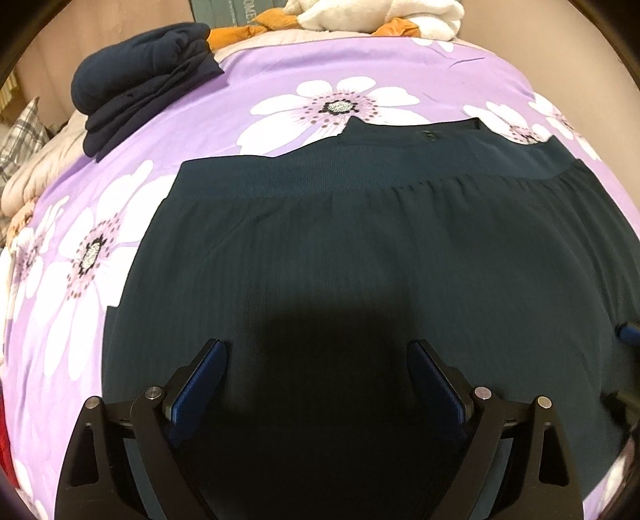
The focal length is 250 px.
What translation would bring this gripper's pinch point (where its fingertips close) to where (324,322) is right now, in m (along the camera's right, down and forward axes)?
(0.002, -0.013, -0.020)

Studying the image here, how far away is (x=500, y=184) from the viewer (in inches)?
5.57

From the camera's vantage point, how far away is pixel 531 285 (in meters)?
0.103

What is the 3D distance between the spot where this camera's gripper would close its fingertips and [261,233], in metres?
0.067

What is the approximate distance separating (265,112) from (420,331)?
29.8cm

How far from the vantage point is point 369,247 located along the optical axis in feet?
0.414

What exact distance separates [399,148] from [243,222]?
0.130 meters

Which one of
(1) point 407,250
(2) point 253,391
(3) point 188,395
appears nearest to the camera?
(3) point 188,395

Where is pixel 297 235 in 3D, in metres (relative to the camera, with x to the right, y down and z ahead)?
(-0.012, -0.021, 0.134)

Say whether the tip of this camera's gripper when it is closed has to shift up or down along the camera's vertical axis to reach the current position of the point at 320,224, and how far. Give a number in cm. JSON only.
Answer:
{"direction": "up", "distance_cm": 6.3}

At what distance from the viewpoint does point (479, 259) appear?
11.5 centimetres

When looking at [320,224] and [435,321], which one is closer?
[435,321]

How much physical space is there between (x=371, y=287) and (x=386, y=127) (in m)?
0.174

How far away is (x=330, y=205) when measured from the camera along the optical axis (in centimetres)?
14.4

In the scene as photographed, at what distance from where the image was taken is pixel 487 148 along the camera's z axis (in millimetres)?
164

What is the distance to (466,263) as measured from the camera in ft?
0.378

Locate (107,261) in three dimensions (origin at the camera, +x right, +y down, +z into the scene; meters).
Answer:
(-0.201, -0.012, 0.169)

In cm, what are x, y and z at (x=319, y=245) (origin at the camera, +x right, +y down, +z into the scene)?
(0.0, -1.5, 13.0)

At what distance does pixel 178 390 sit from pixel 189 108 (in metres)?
0.435

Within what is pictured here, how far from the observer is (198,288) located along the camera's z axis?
0.391ft

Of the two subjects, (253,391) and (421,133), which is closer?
(253,391)

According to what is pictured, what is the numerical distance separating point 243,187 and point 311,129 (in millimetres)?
123

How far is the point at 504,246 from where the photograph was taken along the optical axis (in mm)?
116

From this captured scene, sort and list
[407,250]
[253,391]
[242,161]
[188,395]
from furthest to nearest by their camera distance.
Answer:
1. [242,161]
2. [407,250]
3. [253,391]
4. [188,395]

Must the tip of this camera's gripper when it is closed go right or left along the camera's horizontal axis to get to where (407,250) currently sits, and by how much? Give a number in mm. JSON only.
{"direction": "right", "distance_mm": 46}

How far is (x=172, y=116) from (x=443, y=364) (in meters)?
0.477

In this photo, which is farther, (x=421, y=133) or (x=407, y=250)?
(x=421, y=133)
